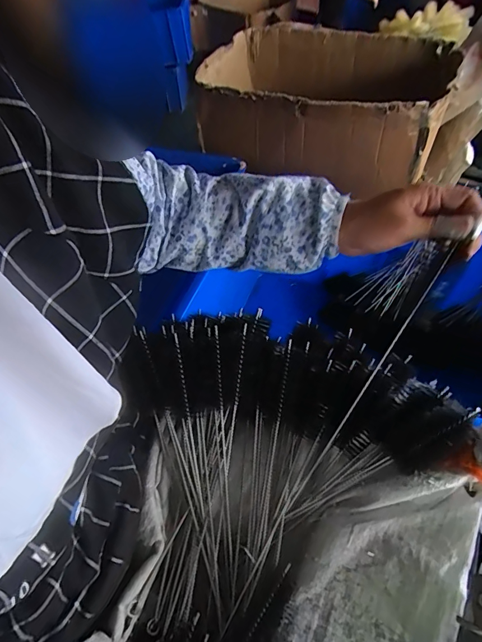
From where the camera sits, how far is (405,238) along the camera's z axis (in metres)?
0.331

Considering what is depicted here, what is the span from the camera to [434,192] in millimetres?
326

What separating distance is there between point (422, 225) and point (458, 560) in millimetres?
288

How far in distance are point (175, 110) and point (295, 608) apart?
2438 millimetres

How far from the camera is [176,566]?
1.301ft

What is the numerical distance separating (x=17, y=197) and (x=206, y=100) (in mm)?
1001

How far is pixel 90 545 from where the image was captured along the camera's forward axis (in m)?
0.340

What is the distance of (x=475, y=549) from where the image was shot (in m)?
0.362

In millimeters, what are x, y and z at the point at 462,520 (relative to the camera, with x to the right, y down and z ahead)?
(201, 181, 371)

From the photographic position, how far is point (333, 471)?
16.48 inches

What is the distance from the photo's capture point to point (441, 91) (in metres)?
1.098

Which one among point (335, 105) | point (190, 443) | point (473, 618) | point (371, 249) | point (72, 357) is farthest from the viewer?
point (335, 105)

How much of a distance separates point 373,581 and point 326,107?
905 millimetres

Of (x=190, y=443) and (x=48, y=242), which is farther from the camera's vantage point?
(x=190, y=443)

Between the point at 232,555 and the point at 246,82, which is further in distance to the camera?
the point at 246,82

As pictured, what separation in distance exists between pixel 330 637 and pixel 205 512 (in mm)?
149

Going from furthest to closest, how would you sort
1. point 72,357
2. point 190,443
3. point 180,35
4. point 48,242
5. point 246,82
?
1. point 180,35
2. point 246,82
3. point 190,443
4. point 48,242
5. point 72,357

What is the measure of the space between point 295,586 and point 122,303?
0.969 ft

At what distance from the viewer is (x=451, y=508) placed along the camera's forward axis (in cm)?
38.2

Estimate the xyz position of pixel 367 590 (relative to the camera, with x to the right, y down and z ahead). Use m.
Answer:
(0.113, 0.240, 0.364)

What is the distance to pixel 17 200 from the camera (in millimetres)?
217

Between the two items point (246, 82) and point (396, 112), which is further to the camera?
point (246, 82)

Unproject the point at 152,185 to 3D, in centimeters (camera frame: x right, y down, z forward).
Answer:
(-7.7, -11.8, 35.6)
